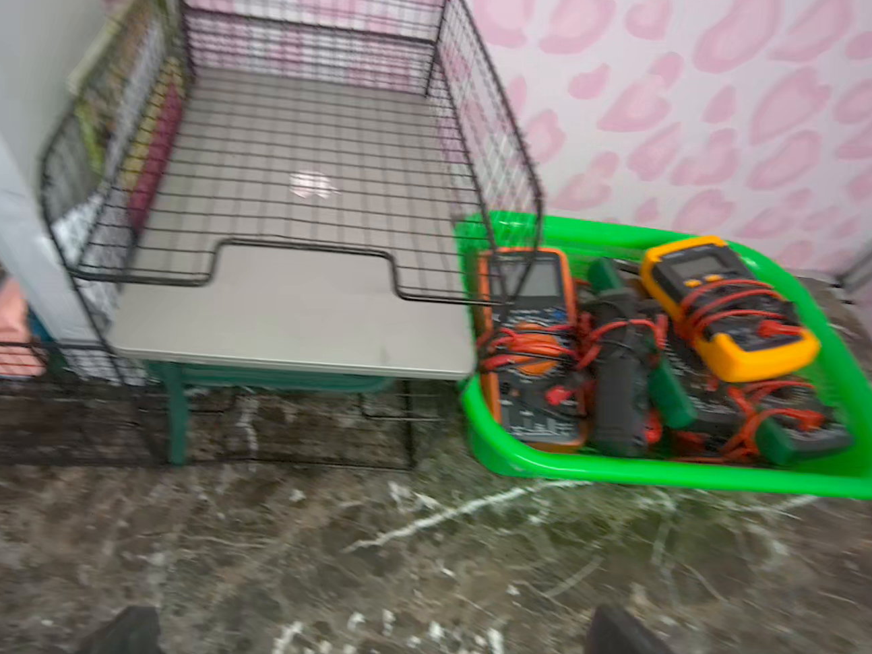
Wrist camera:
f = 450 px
Based on the photo, is the yellow clamp meter too wide to grip with fingers that open to 0.04 meters? Reply YES or NO.

YES

To place the yellow clamp meter at the bright green basket located at (x=868, y=471), which direction across the image would it travel, left or right?

Right

Moving the yellow clamp meter toward the bright green basket located at (x=868, y=471): up or down, as seen in the picture?

Down

